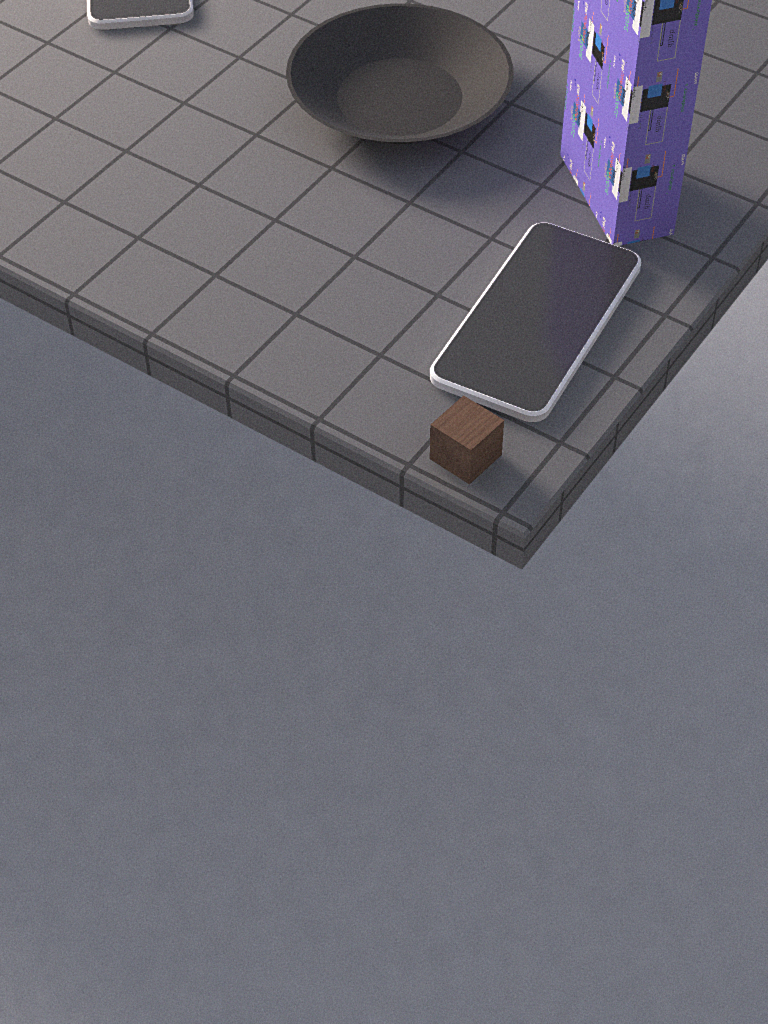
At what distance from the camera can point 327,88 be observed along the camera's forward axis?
1.10m

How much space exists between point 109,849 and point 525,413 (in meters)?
0.75

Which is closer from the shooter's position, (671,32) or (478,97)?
(671,32)

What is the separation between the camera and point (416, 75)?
43.94 inches

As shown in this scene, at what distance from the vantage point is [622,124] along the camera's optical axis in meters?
0.95

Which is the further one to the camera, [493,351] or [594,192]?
[594,192]

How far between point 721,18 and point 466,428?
44.3 cm

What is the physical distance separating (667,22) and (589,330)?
171mm

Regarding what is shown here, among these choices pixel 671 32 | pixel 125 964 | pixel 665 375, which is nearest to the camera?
pixel 671 32

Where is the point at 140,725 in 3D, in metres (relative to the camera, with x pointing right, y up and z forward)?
(-0.227, -0.199, 1.584)

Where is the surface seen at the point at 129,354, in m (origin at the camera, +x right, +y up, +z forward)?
(-0.148, 0.091, 0.987)

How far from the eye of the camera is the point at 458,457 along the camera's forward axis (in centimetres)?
88.9

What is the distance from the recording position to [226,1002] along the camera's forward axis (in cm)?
141.2

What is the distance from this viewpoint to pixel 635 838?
4.940ft

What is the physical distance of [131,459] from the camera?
1792 millimetres

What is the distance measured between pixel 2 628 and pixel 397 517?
1.342 ft

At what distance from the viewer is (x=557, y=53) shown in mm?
1137
